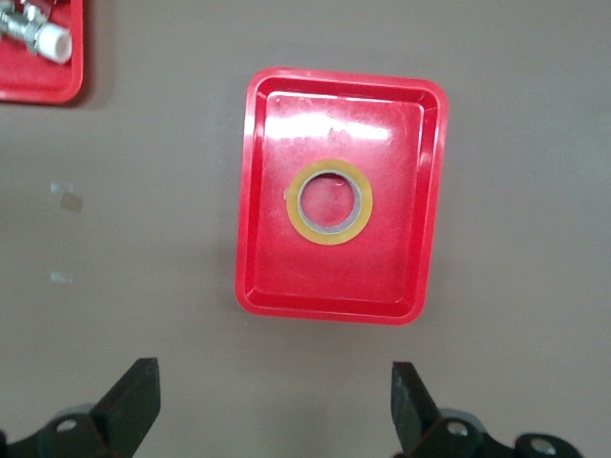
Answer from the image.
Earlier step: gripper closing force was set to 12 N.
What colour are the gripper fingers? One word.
Black
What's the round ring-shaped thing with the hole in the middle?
A roll of tape
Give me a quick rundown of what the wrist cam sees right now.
Two red trays sit on a plain grey surface, one near the middle holding a roll of yellowish tape and one cut off at the top left holding a metal fitting with a white end. A few small bits of tape or film are stuck to the surface on the left. Two black gripper fingers show along the bottom edge.
depth from camera for the tray near [324, 282]
Use a full sentence.
Along the camera's viewing axis, the tray near [324, 282] is 22.6 in out.
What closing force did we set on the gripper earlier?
The gripper closing force was set to 12 N.
